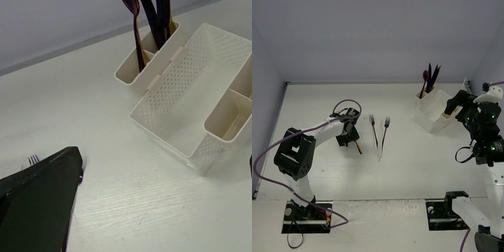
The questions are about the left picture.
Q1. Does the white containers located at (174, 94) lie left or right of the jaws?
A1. Right

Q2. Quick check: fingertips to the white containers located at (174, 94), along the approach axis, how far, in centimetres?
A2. 28 cm

